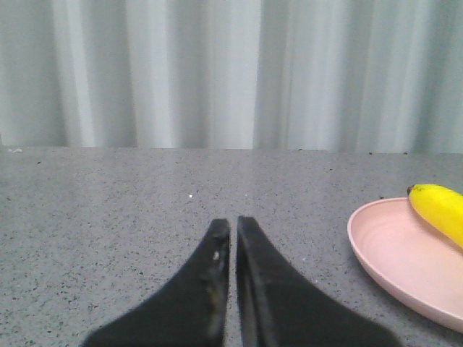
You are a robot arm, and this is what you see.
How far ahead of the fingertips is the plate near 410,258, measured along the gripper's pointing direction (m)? Depth-wise, along the approach, the plate near 410,258 lies in front of the fingers by 0.193 meters.
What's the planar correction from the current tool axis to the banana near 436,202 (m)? The sideways and vertical offset from the gripper's axis to the banana near 436,202 is 0.212 meters right and 0.098 meters down.
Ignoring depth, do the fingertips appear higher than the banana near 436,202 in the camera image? No.
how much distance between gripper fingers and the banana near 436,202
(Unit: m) Straight-line range from the fingertips to the banana near 436,202: 0.326 meters.
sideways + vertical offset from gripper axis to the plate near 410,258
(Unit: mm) To center the plate near 410,258 on the tool axis, the gripper moves 176 millimeters right and 140 millimeters down.
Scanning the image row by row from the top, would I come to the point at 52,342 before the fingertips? No.
